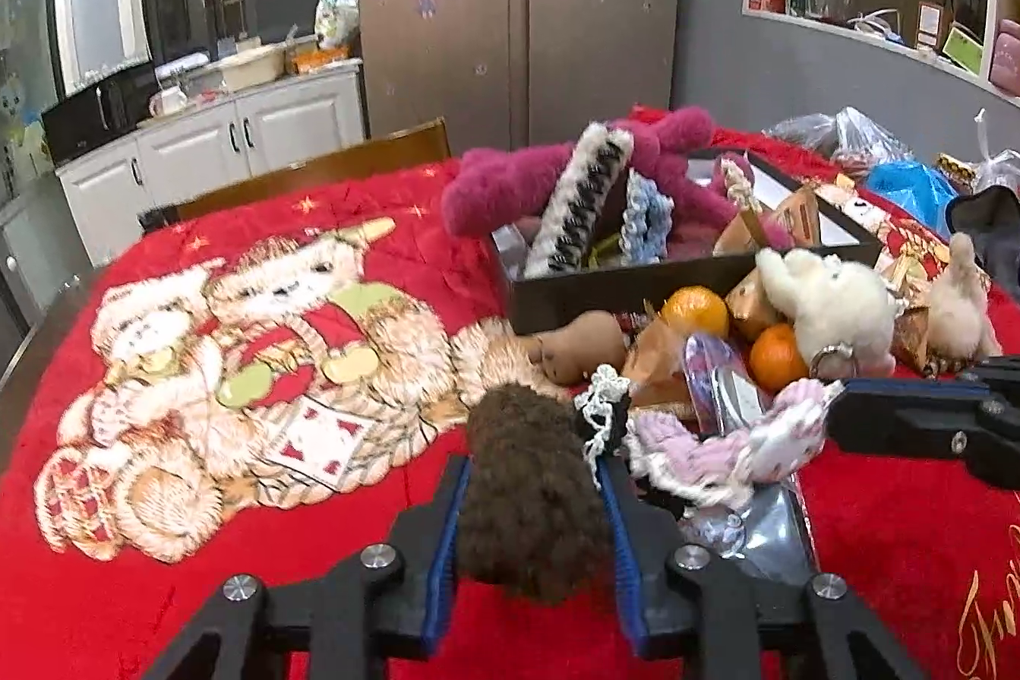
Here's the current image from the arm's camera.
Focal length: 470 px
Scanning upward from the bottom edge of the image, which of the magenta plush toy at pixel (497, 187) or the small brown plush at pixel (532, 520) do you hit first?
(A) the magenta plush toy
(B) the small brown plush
B

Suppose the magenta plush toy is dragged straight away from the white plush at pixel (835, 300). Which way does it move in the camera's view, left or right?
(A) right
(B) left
B

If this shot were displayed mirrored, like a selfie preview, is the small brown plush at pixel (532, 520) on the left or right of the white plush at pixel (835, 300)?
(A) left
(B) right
B

